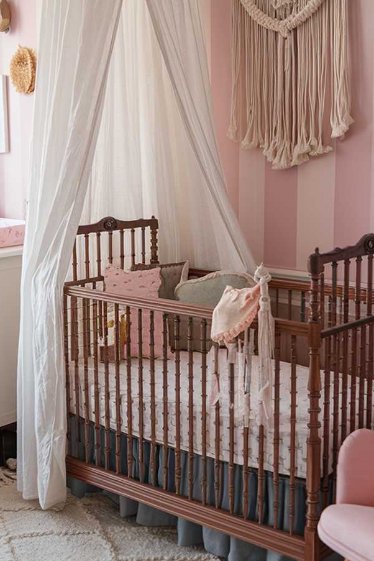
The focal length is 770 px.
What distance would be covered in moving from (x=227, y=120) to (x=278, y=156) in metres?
0.32

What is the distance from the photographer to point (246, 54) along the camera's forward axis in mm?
3115

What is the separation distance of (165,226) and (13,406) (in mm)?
1052

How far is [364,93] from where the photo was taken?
111 inches

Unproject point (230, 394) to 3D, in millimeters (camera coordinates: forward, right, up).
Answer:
(2392, 134, -345)

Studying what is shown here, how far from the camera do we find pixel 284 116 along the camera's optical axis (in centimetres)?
302

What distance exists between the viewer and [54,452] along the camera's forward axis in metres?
2.88

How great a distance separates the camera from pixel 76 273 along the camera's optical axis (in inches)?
126

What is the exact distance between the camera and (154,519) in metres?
2.79

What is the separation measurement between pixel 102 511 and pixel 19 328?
841 millimetres

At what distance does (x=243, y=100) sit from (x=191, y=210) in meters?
0.51

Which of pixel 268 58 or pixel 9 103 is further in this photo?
pixel 9 103

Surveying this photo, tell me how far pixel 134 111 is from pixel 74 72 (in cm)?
45

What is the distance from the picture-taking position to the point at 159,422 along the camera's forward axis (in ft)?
8.73

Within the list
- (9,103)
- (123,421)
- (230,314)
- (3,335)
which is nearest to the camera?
(230,314)

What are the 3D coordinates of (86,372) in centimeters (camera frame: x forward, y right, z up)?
(285, -36, -33)

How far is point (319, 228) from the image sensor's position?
9.94ft

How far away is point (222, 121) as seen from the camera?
129 inches

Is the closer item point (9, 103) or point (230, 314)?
point (230, 314)

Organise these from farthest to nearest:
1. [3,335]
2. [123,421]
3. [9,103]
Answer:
[9,103] > [3,335] > [123,421]

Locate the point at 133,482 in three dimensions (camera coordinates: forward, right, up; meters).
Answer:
(2.76, -0.18, -0.70)

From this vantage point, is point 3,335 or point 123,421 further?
point 3,335

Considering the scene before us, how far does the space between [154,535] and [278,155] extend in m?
1.50
